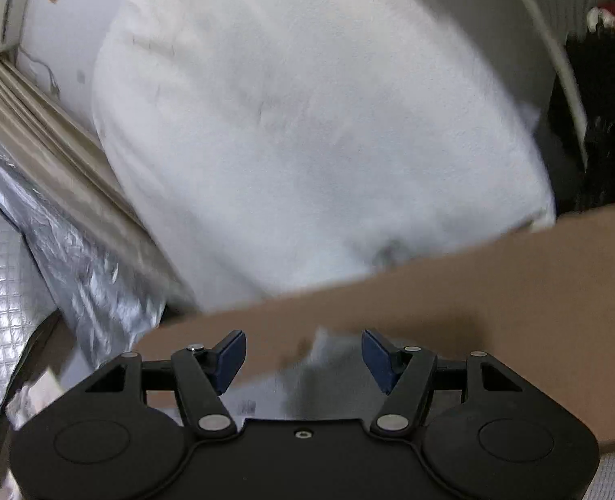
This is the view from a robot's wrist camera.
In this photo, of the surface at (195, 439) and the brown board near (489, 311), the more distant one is the brown board near (489, 311).
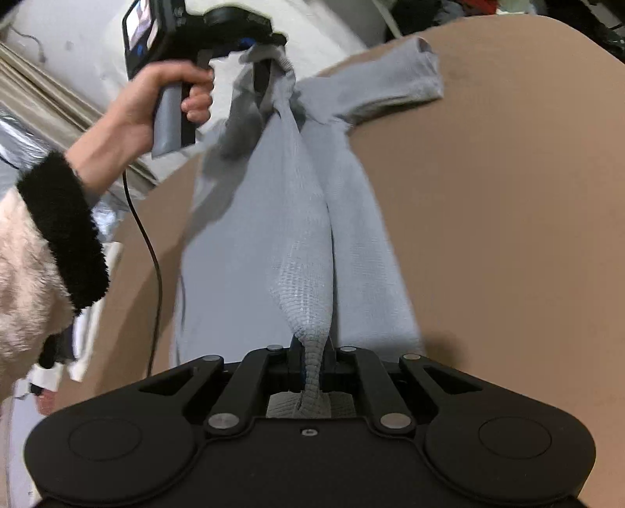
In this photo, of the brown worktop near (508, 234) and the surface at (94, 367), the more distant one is the surface at (94, 367).
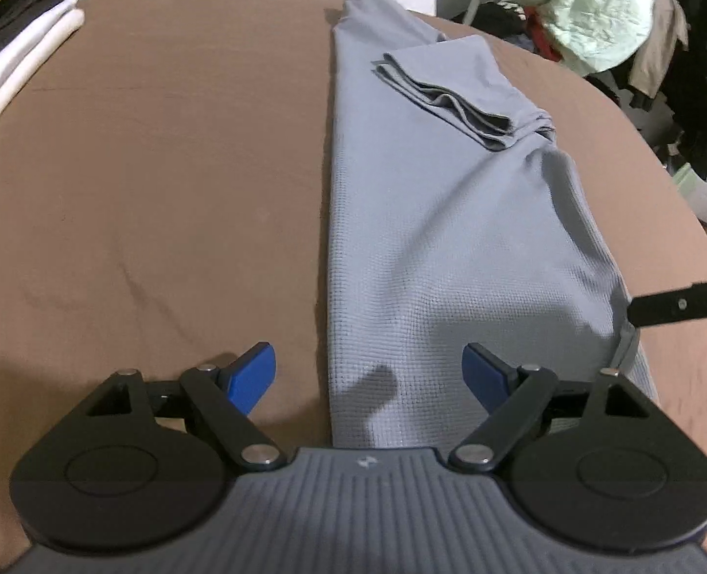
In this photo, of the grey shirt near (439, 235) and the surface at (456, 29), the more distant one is the surface at (456, 29).
